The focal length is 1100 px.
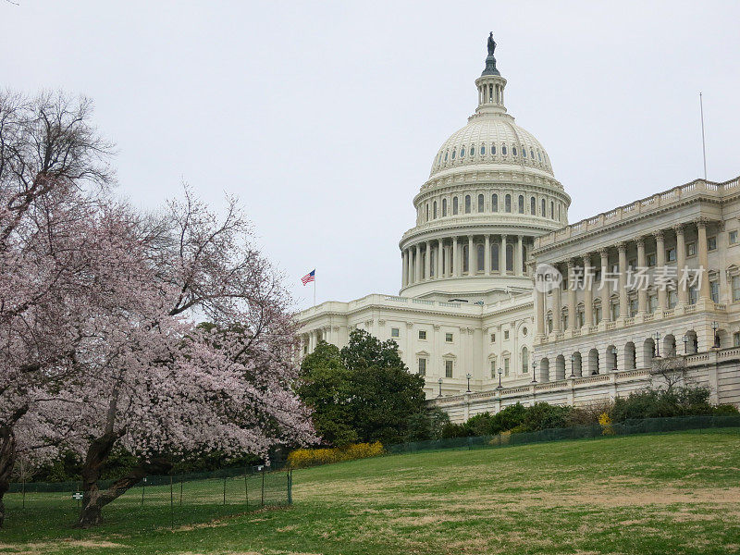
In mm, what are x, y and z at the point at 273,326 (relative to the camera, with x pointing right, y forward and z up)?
(-3533, 40031, -1809)

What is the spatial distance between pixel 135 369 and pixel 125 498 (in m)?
19.8

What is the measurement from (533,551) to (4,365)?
54.6ft

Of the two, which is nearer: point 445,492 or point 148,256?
point 148,256

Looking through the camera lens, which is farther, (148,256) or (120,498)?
(120,498)

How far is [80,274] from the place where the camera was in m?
33.5

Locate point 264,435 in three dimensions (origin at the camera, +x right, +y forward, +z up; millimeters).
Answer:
(-4138, 42781, -6161)

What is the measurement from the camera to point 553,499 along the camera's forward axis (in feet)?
135

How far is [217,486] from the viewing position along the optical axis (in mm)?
47594

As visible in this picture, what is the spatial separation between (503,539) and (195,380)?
12.6 m

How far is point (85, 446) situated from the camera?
49.4 m

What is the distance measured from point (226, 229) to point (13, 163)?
795 cm

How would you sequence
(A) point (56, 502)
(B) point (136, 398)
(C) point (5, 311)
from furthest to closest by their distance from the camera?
1. (A) point (56, 502)
2. (B) point (136, 398)
3. (C) point (5, 311)

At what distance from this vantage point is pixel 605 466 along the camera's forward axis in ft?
169

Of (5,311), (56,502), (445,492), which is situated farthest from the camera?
(56,502)

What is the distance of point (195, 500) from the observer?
155 feet

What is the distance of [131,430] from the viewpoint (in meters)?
40.4

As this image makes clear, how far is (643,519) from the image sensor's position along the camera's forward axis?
108ft

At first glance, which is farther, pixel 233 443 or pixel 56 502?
pixel 56 502

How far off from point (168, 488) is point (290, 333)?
1975 centimetres

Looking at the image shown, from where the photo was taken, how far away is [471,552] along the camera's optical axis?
30.0 metres

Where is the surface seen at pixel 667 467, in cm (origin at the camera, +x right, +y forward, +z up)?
(1309, 4819, -836)

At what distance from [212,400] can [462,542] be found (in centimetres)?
1193
